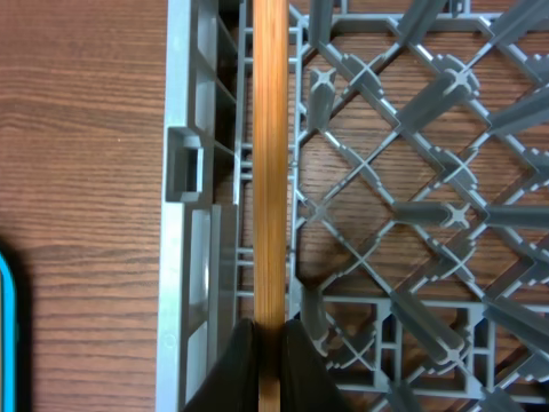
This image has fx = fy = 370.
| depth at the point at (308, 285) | 23.7 cm |
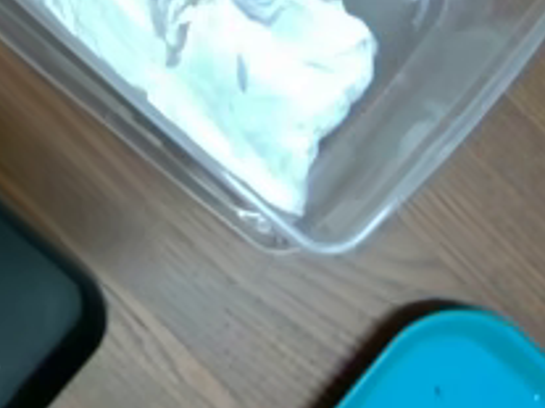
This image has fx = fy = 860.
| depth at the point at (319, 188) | 39.9 cm |
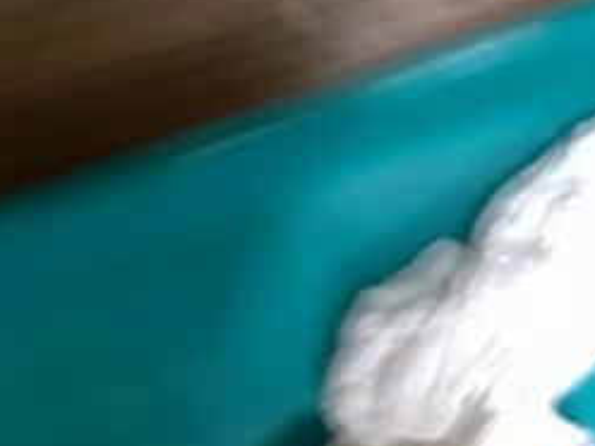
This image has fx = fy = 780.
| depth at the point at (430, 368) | 16.6 cm |
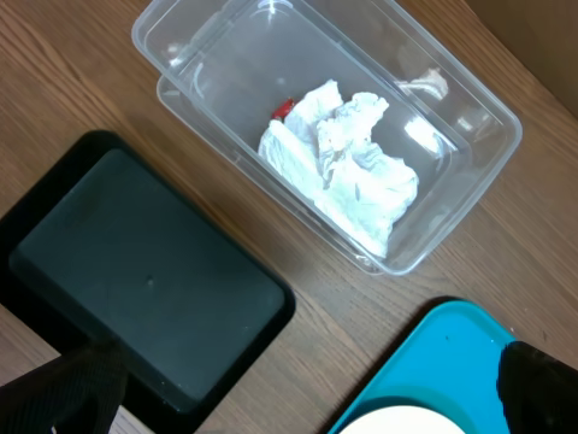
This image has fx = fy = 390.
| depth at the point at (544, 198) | 44.4 cm |
